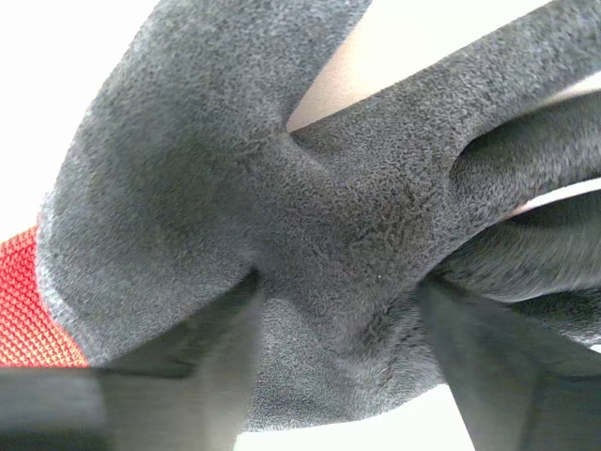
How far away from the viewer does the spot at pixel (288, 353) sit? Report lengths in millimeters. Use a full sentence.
From the lens, the spot at pixel (288, 353) is about 114 mm away.
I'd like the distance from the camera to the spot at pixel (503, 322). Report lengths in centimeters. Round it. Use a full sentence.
The spot at pixel (503, 322) has a depth from the camera of 7 cm.
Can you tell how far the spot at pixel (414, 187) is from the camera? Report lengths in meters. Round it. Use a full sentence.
From the viewpoint of this photo, the spot at pixel (414, 187) is 0.10 m away.
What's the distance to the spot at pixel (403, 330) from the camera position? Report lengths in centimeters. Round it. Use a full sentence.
The distance from the camera to the spot at pixel (403, 330) is 11 cm.
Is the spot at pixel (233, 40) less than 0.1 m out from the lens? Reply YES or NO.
YES
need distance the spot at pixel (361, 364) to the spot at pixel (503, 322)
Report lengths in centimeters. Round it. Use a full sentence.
The distance separating the spot at pixel (361, 364) and the spot at pixel (503, 322) is roughly 5 cm.
